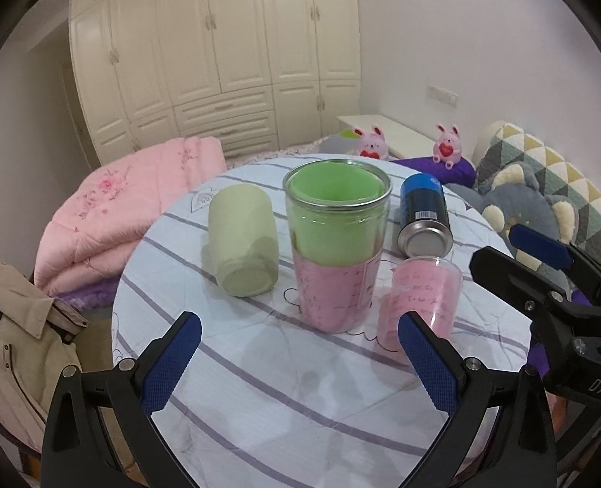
Please report the distance between the lens and point <379, 297>. Answer in centimetres.
Answer: 22.9
Which one is less deep in the scene, the round striped table seen at <264, 397> or point <339, 44>?
Answer: round striped table seen at <264, 397>
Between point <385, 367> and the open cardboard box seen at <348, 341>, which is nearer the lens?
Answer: Not found
Locate a pale green cup with one point.
Answer: <241, 241>
Can you tell how far point <475, 247> is from the camera (centimetres)?
Answer: 26.1
